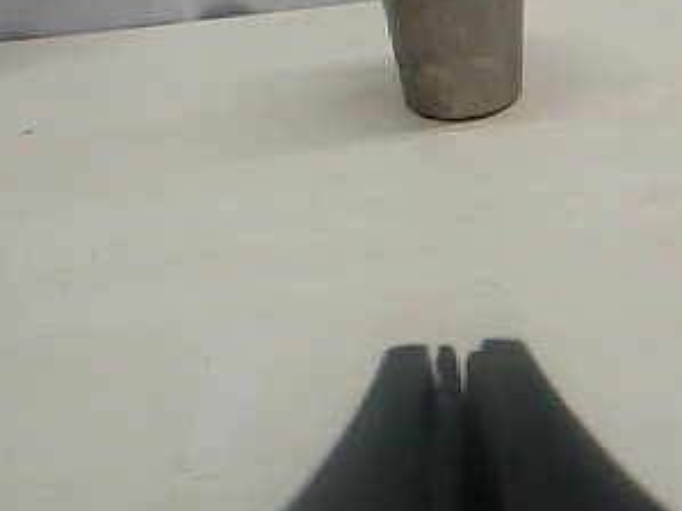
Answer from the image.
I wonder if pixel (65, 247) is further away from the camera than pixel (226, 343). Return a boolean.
true
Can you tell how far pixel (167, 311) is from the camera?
about 0.439 metres
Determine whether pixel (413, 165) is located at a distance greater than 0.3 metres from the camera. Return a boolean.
true
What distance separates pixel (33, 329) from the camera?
about 0.441 metres
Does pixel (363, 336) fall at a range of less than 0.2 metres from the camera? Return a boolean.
false
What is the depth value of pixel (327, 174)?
about 0.505 metres
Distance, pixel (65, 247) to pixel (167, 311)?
about 0.071 metres
